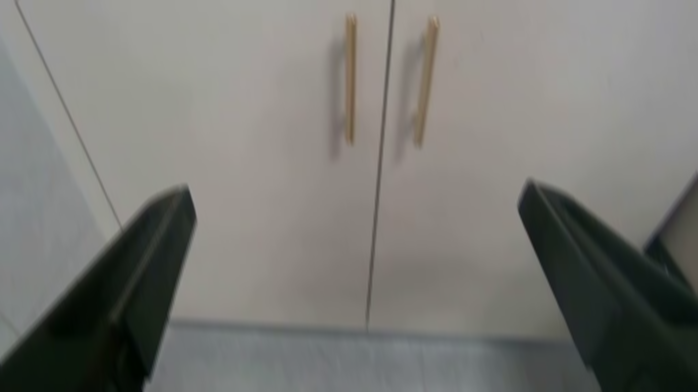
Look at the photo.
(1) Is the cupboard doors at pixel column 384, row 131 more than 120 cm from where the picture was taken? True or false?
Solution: false
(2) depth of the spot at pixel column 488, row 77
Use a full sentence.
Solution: The scene depth at the spot at pixel column 488, row 77 is 49.0 cm.
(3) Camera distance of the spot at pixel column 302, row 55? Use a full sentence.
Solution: The spot at pixel column 302, row 55 sits 47.5 cm from the camera.
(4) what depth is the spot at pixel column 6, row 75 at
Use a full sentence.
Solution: In this image, the depth of the spot at pixel column 6, row 75 is roughly 48.6 cm.
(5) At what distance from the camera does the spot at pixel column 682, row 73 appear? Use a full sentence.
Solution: Along the camera's viewing axis, the spot at pixel column 682, row 73 is 48.6 cm out.
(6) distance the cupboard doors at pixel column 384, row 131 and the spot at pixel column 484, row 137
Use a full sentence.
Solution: The segment joining the cupboard doors at pixel column 384, row 131 and the spot at pixel column 484, row 137 has a length of 12.0 cm.
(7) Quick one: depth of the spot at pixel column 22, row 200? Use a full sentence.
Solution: Seen from the camera, the spot at pixel column 22, row 200 lies at a depth of 51.4 cm.
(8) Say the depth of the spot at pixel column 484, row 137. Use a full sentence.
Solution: From the viewpoint of this photo, the spot at pixel column 484, row 137 is 54.4 cm away.
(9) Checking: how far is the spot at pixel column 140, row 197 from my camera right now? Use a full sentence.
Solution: The spot at pixel column 140, row 197 appears at a camera distance of 61.7 cm.
